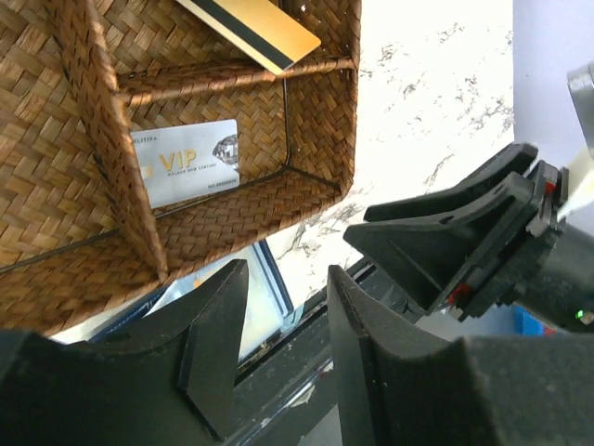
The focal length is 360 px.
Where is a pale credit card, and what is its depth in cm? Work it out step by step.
Pixel: (188, 162)
Edges: (183, 125), (193, 197)
Size in pixels = √((193 - 183)² + (197 - 125)²) = 73 px
Real size ≈ 5.2 cm
Depth = focal length · real size / size in pixels = 360 · 5.2 / 73 = 25.6 cm
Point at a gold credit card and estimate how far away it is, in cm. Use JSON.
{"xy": [254, 25], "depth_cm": 20.4}
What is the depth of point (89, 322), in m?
0.242
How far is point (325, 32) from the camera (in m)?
0.239
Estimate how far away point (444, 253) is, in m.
0.217
